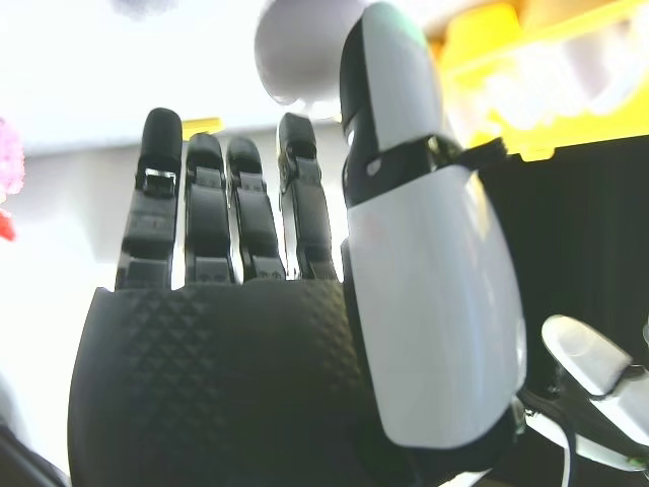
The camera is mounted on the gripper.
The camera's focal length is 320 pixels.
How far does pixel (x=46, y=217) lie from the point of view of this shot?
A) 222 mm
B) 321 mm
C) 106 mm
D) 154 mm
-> B)
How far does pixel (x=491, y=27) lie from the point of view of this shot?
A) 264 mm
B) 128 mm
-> B)
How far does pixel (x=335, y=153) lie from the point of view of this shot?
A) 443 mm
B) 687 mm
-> A)
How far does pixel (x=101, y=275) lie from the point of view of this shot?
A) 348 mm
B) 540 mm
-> A)
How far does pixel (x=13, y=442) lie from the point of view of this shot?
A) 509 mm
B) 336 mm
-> B)
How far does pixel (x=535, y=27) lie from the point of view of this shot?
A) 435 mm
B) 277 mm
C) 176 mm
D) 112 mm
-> D)
